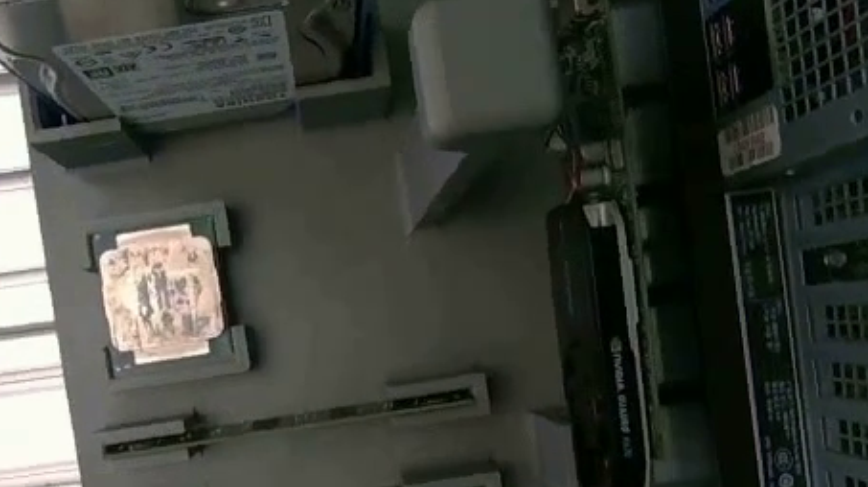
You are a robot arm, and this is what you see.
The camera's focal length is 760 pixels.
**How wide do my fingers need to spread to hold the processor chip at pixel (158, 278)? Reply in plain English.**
Something like 4.3 cm.

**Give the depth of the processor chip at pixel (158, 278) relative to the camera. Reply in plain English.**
Around 28.0 cm.

